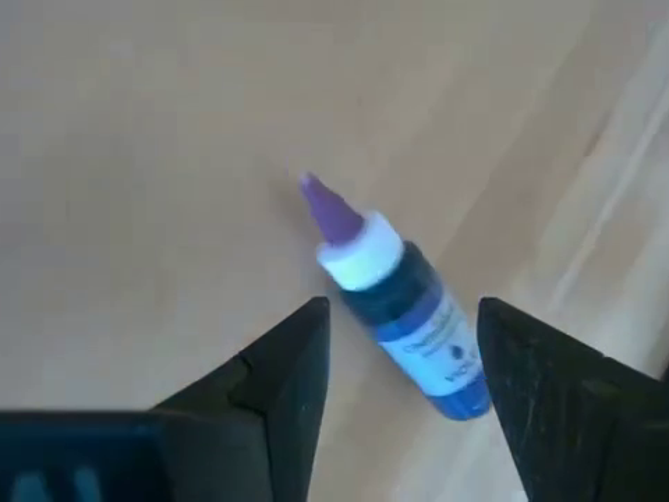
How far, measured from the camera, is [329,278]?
17.8cm

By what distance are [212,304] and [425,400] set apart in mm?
115

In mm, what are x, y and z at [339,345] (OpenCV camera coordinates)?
(2, 38, 184)

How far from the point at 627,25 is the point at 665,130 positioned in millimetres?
79

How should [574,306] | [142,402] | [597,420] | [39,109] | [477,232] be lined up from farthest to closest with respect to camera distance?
[574,306] → [477,232] → [142,402] → [39,109] → [597,420]

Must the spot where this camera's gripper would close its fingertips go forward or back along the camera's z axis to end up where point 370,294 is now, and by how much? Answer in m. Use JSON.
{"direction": "forward", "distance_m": 0.045}

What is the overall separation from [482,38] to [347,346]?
0.148 meters

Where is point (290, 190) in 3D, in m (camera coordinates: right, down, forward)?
(-0.016, -0.022, 0.165)

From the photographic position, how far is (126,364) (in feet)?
0.481

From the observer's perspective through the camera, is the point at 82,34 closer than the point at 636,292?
Yes

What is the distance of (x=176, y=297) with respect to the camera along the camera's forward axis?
151 mm

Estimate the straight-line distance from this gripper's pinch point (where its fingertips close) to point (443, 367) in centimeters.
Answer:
7.1

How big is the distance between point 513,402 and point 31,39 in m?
0.148

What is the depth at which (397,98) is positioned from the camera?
0.181 m

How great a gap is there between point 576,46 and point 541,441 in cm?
22.7

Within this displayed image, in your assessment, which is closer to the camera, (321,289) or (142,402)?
(142,402)

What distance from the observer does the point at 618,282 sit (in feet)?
0.920

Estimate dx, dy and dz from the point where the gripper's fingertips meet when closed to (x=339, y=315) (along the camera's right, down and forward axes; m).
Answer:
(-0.013, 0.008, 0.074)

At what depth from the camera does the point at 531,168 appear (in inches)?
8.87

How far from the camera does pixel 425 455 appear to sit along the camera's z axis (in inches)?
8.62

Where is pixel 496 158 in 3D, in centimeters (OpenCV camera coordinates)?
(7.8, -4.4, 21.2)

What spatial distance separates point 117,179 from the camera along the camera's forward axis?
0.138 m

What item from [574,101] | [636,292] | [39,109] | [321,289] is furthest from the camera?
[636,292]

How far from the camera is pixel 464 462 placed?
23.4 centimetres

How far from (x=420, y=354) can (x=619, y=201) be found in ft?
0.623

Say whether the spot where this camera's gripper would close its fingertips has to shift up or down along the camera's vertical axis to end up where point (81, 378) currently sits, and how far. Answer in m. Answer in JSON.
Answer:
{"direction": "down", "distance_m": 0.021}

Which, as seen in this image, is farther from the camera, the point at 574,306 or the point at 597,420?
the point at 574,306
